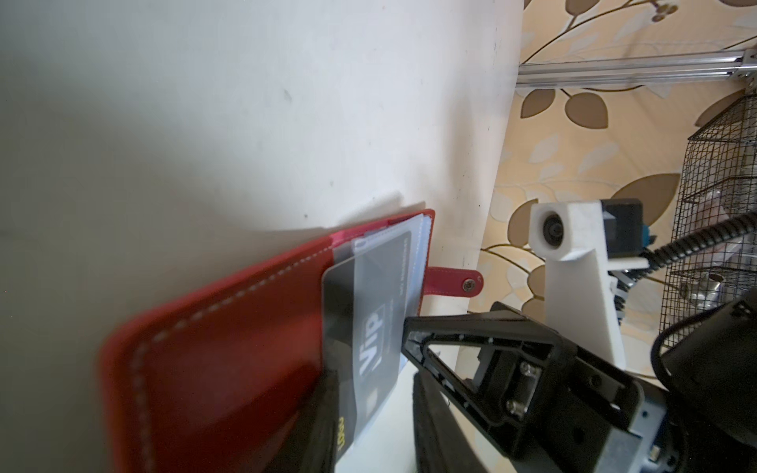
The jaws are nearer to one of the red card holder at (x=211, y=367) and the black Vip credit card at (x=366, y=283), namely the black Vip credit card.
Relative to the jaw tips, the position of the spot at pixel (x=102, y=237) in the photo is higher.
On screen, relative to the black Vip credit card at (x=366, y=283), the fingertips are lower.
